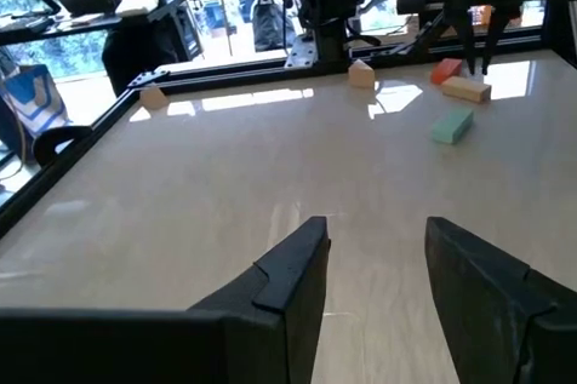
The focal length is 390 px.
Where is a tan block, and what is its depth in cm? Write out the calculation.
Pixel: (467, 89)
Endpoints: (444, 83), (489, 95)
Span in the image = √((489 − 444)² + (95 − 83)²) = 47 px
True span ≈ 6.2 cm
Depth = focal length × true span / span in the image = 390 × 6.2 / 47 = 51.4 cm
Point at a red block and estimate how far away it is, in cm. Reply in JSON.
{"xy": [449, 68], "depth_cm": 57.6}
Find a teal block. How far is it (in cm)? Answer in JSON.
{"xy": [449, 129], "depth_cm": 46.5}
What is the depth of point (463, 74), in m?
0.60
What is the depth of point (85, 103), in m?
3.04
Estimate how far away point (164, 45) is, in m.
2.16
